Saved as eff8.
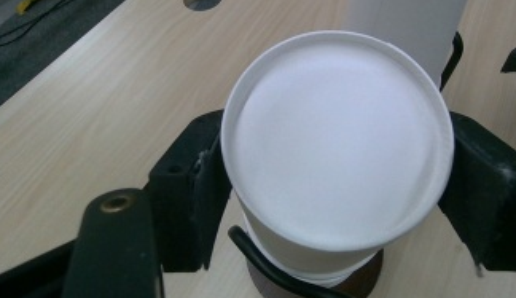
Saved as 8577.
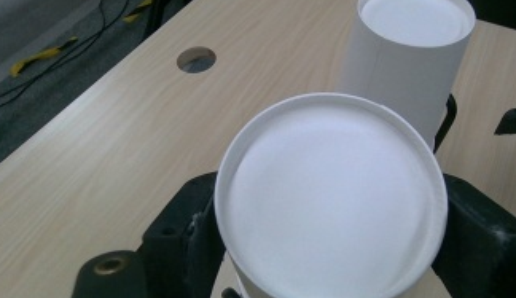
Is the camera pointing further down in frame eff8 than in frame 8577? Yes
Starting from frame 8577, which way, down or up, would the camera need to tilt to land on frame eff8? Down
